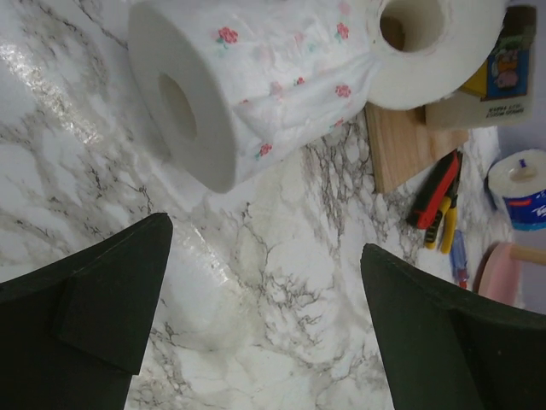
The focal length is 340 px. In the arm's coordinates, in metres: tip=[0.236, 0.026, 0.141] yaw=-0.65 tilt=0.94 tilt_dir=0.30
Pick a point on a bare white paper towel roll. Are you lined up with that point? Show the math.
Bare white paper towel roll: at (450, 34)
Where the gripper would land, going straight down: (158, 212)
Offset right in the picture: about 0.149 m
Offset up in the picture: about 0.120 m
Picture right, in the arm's axes = (cos(yaw), sin(yaw)) = (cos(-0.65), sin(-0.65)) = (0.796, -0.605)
Picture up, in the arm's axes = (-sin(yaw), cos(yaw)) = (0.605, 0.796)
Move = offset right * picture right + offset up * picture up = 0.149 * (0.796, -0.605) + 0.120 * (0.605, 0.796) = (0.191, 0.005) m
Target = tip + move = (0.236, 0.026) + (0.191, 0.005) = (0.427, 0.031) m
Distance to move = sqrt(0.191^2 + 0.005^2) = 0.191 m
Lined up (within 0.02 m)? 0.191 >= 0.02, so no
